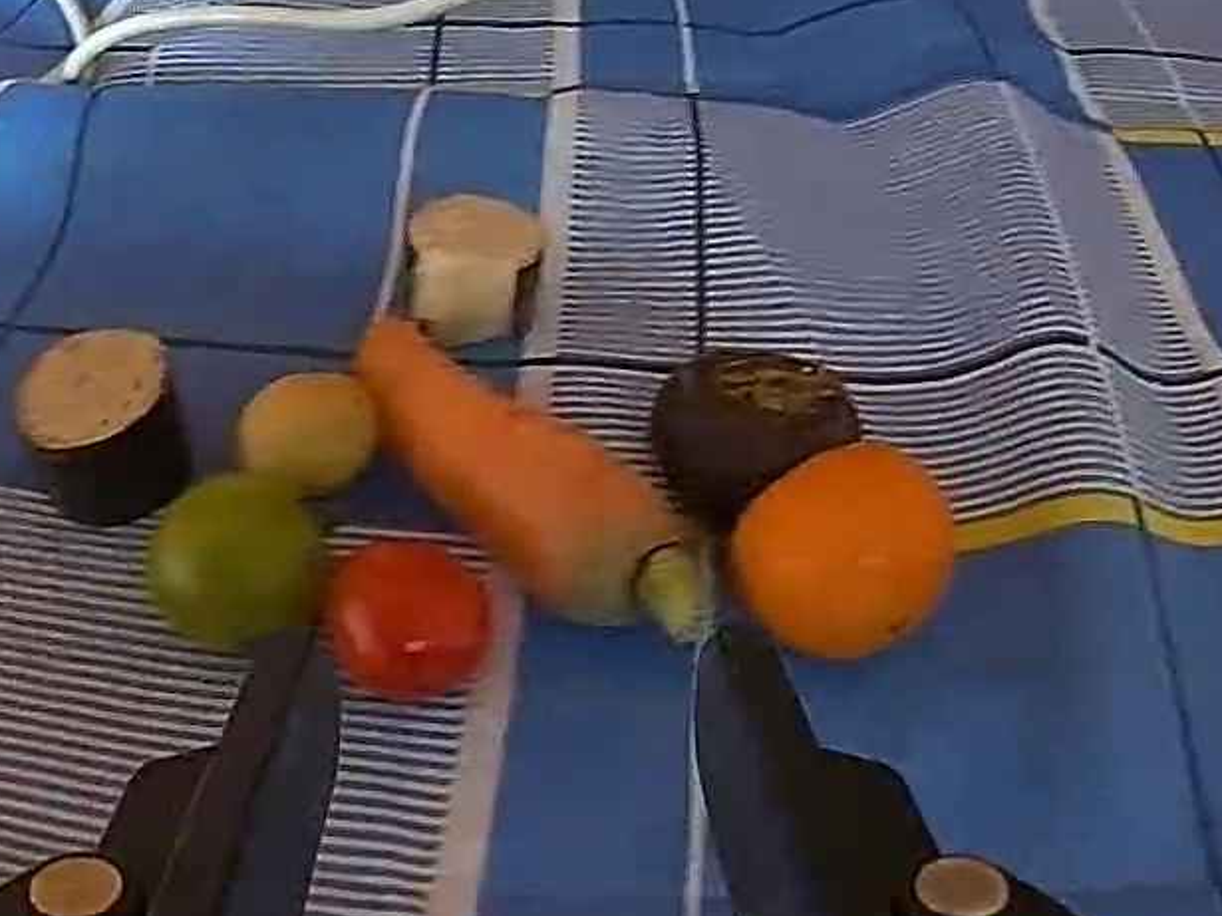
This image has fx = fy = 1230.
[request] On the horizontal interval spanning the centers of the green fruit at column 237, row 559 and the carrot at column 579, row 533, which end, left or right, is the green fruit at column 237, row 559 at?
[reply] left
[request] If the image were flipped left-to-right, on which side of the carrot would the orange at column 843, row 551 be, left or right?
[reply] left
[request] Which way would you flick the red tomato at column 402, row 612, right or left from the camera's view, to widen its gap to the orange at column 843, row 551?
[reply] left
